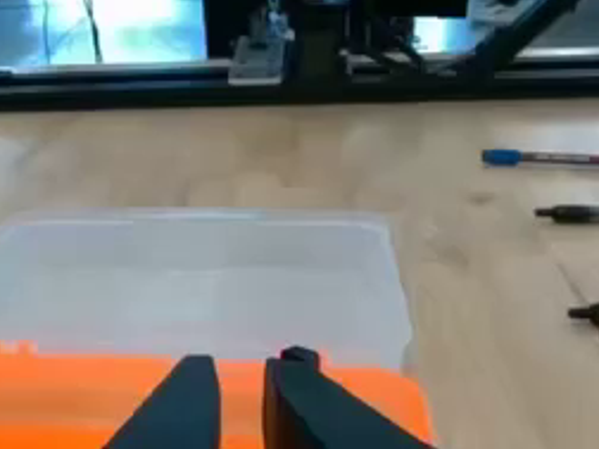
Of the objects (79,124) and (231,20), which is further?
(231,20)

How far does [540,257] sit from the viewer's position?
1.567ft

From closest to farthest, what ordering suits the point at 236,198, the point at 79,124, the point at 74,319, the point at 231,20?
the point at 74,319, the point at 236,198, the point at 79,124, the point at 231,20

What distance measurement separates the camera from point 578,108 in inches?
28.98

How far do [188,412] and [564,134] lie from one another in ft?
2.075

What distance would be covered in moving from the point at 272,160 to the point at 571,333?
276 millimetres

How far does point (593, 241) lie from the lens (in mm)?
497

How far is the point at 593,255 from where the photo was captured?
0.481m

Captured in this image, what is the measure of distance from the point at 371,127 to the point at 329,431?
0.621 meters

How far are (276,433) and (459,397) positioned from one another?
10.98 inches

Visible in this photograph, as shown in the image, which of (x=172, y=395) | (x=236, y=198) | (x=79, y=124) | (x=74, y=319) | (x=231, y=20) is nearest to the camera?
(x=172, y=395)

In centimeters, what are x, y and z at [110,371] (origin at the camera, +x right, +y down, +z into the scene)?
(-7.9, 6.2, 31.2)

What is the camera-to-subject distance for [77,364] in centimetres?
31.1

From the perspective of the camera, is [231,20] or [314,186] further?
[231,20]

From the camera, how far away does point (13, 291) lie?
39.7 centimetres

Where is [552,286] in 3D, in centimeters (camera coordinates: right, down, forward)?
(13.4, 3.4, 44.9)

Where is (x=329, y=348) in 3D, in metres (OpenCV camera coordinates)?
(0.013, 0.060, 0.381)

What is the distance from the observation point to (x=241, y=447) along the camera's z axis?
0.311 metres

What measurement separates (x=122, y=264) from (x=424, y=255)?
0.179m

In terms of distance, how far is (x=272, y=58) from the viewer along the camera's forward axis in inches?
29.46

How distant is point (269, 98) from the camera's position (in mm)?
735
